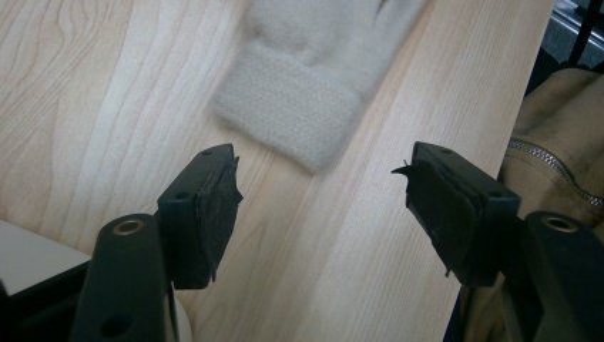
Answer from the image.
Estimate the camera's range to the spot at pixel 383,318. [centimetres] The camera is 18 cm from the spot at pixel 383,318.
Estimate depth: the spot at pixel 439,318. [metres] Estimated at 0.18 m.
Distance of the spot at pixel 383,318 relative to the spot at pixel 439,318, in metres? Around 0.03 m.
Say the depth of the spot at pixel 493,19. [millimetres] 218 mm or so.
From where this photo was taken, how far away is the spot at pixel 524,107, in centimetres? 24 cm from the camera.
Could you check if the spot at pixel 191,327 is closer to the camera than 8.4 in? Yes.
